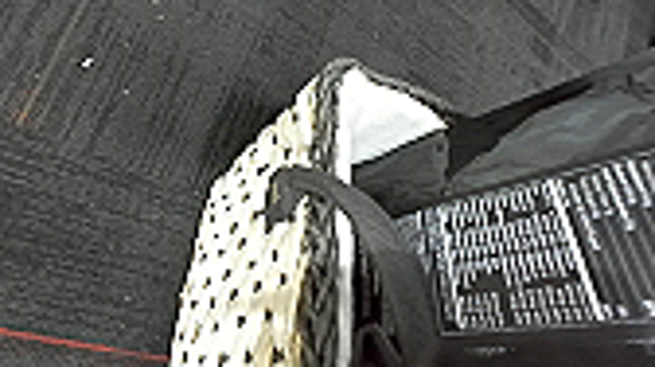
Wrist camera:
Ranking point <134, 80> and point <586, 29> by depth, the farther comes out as point <586, 29>.
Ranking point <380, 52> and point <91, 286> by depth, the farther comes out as point <380, 52>.
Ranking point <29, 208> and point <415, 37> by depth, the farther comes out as point <415, 37>.
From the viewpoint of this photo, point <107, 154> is 640 mm away.
